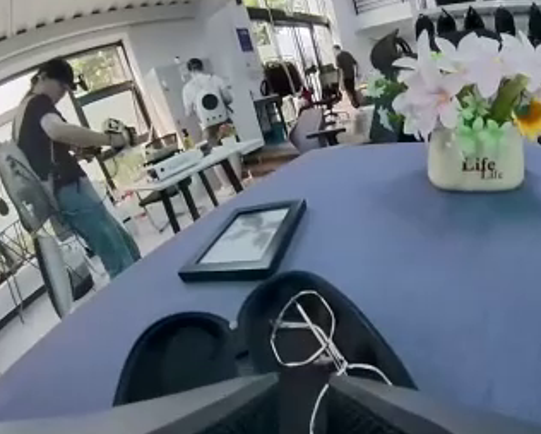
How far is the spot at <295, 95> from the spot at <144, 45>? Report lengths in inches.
Approximately 120.7 inches.
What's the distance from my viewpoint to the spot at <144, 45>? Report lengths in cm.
Approximately 352.6 centimeters.
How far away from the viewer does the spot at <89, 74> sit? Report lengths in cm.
Approximately 332.1 centimeters.
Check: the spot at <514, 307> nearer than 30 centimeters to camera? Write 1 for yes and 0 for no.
1
